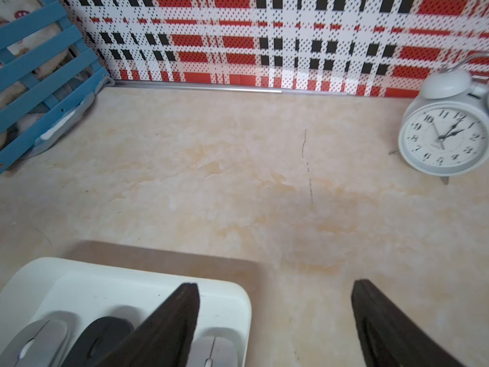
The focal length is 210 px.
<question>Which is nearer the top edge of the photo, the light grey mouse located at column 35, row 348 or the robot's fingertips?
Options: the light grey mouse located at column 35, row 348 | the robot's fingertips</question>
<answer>the robot's fingertips</answer>
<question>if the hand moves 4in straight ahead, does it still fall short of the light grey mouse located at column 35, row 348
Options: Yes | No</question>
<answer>No</answer>
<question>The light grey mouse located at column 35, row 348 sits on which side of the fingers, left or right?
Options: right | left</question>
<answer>left</answer>
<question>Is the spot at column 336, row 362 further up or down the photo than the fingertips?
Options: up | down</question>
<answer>down</answer>
